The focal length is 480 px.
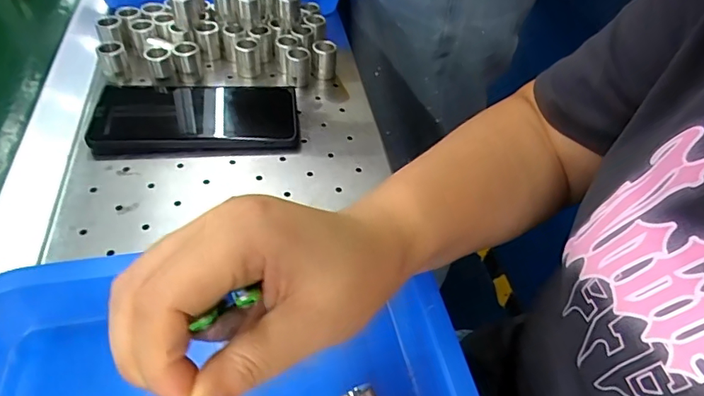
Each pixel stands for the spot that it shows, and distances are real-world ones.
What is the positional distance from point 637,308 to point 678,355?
0.023m

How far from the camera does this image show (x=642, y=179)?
0.716 feet

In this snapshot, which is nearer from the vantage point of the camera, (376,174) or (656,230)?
(656,230)

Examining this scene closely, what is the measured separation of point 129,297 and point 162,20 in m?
0.409

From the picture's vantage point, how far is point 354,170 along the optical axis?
391mm

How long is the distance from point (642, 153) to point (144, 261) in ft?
0.730

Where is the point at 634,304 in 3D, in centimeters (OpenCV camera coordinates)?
(12.3, 4.6, 20.6)

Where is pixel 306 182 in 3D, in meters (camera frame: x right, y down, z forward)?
(-0.035, -0.012, 0.376)

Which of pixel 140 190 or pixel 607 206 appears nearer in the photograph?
pixel 607 206

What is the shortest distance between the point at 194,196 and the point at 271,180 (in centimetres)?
5.7

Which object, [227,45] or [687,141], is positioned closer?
[687,141]

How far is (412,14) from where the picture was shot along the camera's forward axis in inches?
22.86

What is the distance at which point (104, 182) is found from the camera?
36.3 cm

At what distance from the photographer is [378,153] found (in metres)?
0.407

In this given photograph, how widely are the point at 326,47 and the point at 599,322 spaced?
342 mm

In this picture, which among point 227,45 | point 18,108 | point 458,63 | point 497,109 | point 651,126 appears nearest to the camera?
point 651,126

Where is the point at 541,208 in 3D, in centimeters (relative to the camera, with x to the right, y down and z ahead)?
(12.7, 0.7, 31.9)

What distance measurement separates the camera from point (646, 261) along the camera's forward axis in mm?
205

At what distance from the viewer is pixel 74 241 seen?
328 mm

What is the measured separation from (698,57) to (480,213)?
12.5 cm

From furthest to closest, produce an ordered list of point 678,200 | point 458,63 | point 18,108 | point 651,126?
point 458,63 → point 18,108 → point 651,126 → point 678,200

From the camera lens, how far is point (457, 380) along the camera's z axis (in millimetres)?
263

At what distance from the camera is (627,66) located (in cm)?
24.9
